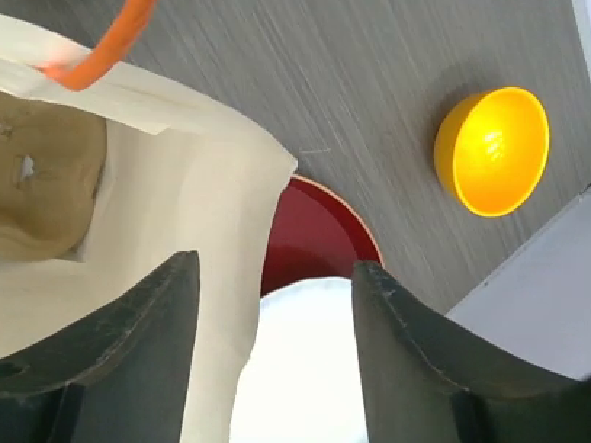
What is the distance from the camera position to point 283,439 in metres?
0.48

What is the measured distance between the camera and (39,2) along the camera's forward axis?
34.1 centimetres

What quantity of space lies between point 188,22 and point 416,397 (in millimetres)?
361

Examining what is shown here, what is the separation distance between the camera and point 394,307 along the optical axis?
10.5 cm

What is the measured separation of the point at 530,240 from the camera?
2.062 ft

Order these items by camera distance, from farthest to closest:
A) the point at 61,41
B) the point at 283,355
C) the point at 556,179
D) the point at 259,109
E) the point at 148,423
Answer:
the point at 556,179, the point at 283,355, the point at 259,109, the point at 61,41, the point at 148,423

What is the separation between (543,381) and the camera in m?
0.07

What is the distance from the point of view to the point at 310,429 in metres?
0.49

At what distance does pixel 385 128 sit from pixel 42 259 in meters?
0.29

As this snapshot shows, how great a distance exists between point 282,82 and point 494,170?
0.22 metres

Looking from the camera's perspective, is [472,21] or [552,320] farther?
[552,320]

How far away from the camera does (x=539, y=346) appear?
21.92 inches

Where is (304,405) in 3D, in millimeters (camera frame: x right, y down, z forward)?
(7, 156, 485)

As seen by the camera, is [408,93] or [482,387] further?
[408,93]

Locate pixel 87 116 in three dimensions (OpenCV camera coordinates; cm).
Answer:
(-13.8, -7.0, 37.3)

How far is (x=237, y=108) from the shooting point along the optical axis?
423 millimetres

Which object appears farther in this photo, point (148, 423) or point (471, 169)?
point (471, 169)

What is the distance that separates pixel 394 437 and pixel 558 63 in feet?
1.89

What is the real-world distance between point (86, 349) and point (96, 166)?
0.32 metres

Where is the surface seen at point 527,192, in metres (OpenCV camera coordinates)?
(0.207, -0.026, 0.510)

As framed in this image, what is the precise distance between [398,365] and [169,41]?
0.35 m

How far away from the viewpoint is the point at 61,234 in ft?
1.21

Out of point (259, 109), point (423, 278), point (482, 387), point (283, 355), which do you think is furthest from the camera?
point (423, 278)
